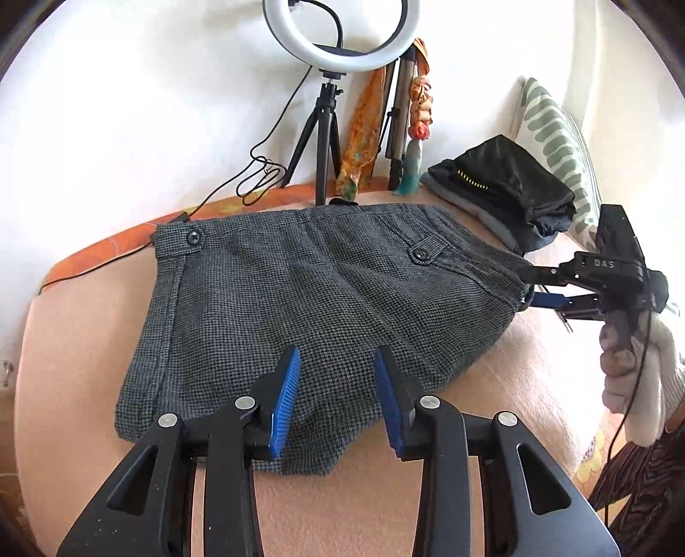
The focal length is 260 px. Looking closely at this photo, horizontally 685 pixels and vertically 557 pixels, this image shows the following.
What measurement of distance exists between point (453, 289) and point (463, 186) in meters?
0.282

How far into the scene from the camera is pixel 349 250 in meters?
0.284

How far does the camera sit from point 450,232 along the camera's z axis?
0.327 m

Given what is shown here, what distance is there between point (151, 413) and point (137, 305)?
162mm

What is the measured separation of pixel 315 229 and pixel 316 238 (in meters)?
0.014

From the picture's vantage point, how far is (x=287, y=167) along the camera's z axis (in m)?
0.437

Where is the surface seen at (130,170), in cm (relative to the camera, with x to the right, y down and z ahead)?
(-32.3, -17.8, 29.0)

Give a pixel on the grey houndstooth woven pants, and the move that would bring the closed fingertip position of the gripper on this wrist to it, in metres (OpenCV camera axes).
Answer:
(308,291), offset (-0.024, -0.028, 0.100)

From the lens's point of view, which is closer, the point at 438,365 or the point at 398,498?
the point at 398,498

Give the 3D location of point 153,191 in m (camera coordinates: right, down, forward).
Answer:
(-0.301, -0.151, 0.336)

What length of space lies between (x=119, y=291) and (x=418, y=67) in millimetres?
558

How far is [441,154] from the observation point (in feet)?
1.921

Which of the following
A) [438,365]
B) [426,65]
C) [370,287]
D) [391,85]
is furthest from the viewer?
[391,85]

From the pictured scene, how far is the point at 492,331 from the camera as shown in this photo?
0.215 meters

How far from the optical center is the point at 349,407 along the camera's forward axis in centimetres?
15.2

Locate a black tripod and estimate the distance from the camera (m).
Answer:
(324, 136), 0.354 m

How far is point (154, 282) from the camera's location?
263 mm

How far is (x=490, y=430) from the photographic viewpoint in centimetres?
6.0

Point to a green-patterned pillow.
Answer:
[556,142]
